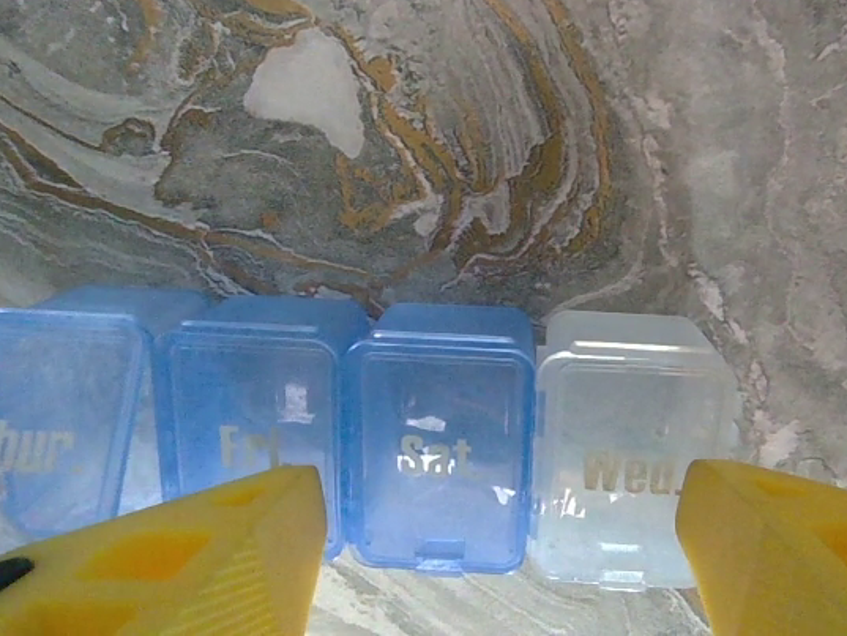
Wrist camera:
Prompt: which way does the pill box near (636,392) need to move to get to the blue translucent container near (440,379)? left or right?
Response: Left.

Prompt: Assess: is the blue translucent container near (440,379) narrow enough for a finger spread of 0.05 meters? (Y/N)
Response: Y.

